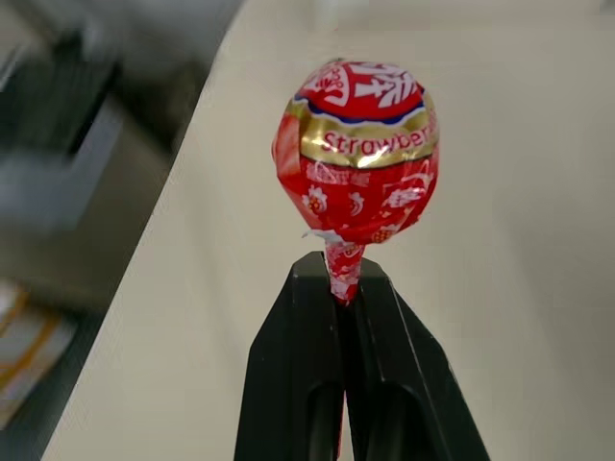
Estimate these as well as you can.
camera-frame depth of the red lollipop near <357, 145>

61 mm.

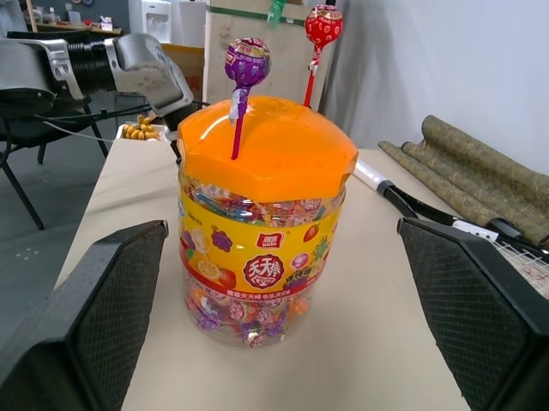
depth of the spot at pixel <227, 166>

232 mm.

